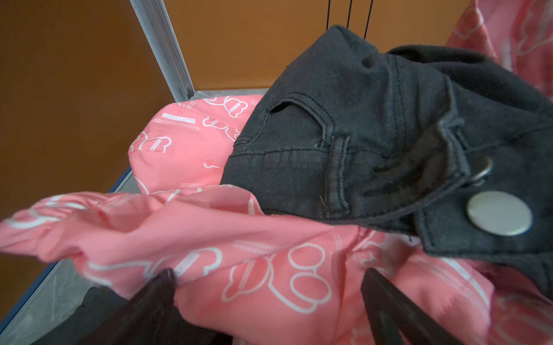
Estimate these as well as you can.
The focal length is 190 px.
<question>What is the projected distance from the fingertips to the black denim garment @ (359, 134) along the approach direction?</question>
<answer>~65 millimetres</answer>
<question>Is the black denim garment @ (359, 134) further left than the gripper is?</question>
<answer>no</answer>
<question>wrist cam says up or down from the tool axis for the black denim garment @ (359, 134)?</question>
<answer>up</answer>
